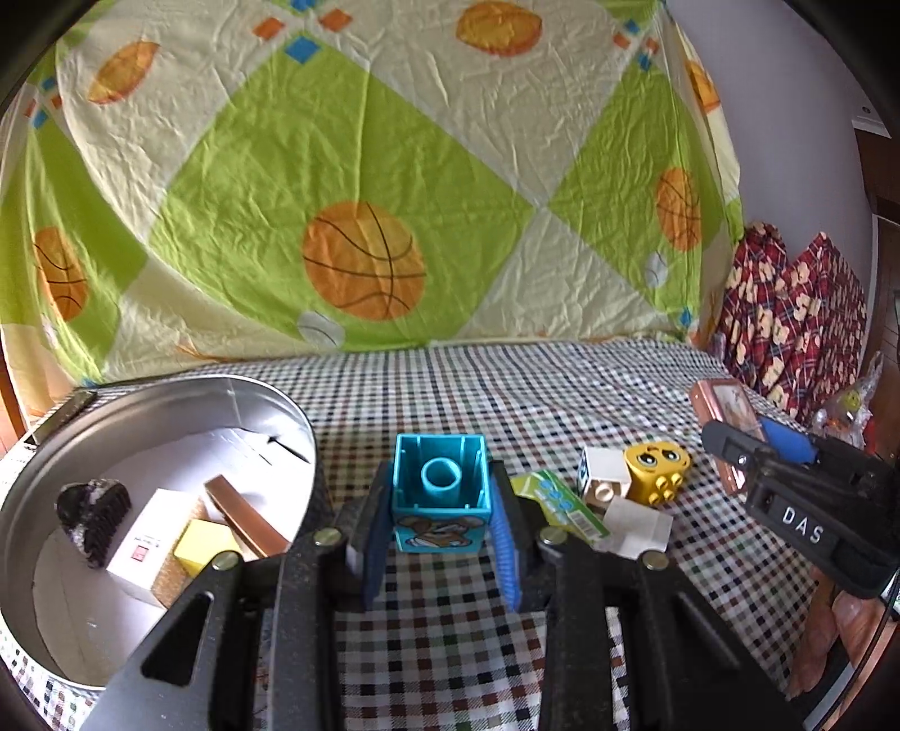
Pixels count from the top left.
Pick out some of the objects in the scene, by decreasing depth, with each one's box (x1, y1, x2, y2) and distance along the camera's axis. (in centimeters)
- white box: [578, 447, 631, 509], 20.8 cm
- yellow toy block: [625, 441, 691, 507], 20.6 cm
- green packet: [510, 470, 610, 550], 18.9 cm
- white eraser: [601, 496, 673, 559], 17.2 cm
- brown wooden stick: [205, 475, 290, 558], 15.6 cm
- yellow cube: [174, 520, 241, 579], 14.2 cm

